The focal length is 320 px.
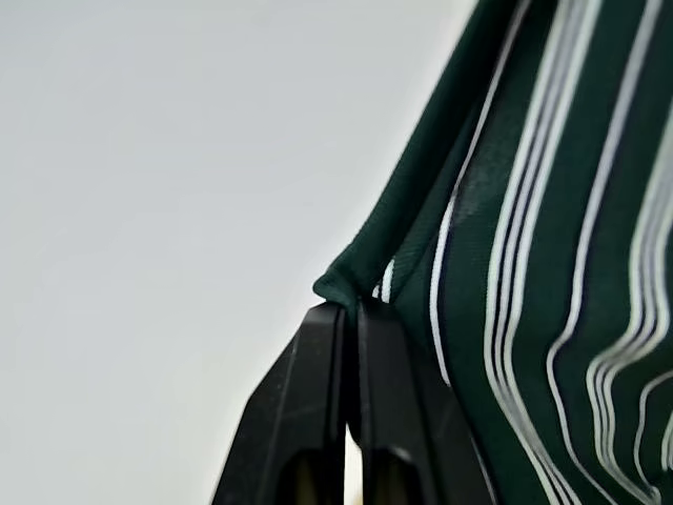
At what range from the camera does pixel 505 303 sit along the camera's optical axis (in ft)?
0.301

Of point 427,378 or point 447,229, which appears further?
point 447,229

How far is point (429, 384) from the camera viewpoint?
62 millimetres

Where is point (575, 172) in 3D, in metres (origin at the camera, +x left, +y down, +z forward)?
(-0.074, -0.032, 0.100)

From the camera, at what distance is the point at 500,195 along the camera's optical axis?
0.308 ft

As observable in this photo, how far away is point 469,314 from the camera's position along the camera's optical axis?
9.5 centimetres

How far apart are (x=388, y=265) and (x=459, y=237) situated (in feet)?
0.073

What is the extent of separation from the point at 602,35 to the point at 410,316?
11.0 cm

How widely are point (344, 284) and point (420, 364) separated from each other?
0.101ft

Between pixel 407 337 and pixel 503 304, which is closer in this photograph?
pixel 407 337

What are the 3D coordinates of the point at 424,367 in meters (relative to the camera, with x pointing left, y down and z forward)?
(-0.017, 0.019, 0.065)

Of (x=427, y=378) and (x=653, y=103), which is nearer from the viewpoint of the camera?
(x=427, y=378)

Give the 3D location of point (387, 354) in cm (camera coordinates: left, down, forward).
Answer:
(-1.0, 1.7, 6.7)

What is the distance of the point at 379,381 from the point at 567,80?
0.115 m

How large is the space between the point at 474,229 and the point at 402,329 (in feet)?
0.135

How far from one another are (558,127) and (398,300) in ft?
0.248

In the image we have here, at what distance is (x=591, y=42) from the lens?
102mm

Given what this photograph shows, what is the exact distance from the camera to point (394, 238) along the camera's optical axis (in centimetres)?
9.1

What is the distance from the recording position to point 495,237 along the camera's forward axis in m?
0.093

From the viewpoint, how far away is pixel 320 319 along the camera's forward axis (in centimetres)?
7.7

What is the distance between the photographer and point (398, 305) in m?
0.096
